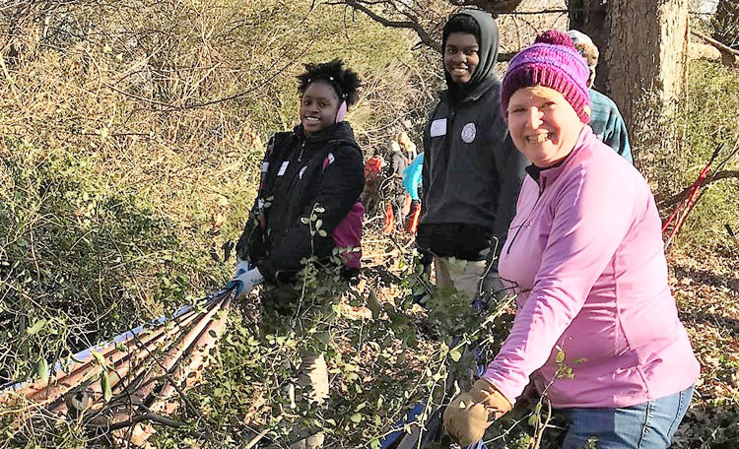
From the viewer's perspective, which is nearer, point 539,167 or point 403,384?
point 539,167

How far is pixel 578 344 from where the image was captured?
5.53 ft

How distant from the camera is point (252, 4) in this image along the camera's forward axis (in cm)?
902

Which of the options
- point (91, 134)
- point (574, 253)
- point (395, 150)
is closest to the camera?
point (574, 253)

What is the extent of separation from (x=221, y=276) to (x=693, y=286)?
501 cm

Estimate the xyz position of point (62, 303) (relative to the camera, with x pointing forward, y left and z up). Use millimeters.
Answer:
(3643, 1493, -386)

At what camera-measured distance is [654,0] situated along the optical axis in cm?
565

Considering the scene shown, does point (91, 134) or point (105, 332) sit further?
point (91, 134)

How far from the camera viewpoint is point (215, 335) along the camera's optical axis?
7.86 feet

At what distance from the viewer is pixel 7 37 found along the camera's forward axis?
5.29 m

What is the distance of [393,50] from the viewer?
41.4 ft

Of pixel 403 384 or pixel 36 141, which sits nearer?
pixel 403 384

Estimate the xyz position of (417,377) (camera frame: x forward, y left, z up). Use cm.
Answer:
(204, -13, -42)

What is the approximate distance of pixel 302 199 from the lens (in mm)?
3094

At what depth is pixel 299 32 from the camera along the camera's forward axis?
31.7 feet

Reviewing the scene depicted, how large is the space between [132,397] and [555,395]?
1349mm

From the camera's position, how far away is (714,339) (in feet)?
18.3

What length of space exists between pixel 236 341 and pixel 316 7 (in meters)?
7.90

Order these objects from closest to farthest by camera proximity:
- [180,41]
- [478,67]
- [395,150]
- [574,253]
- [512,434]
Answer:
1. [574,253]
2. [512,434]
3. [478,67]
4. [180,41]
5. [395,150]

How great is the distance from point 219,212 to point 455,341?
3871 millimetres

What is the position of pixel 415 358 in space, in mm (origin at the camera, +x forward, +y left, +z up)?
(2162, -132, -388)

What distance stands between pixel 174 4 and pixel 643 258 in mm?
6893

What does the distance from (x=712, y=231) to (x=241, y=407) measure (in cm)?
721
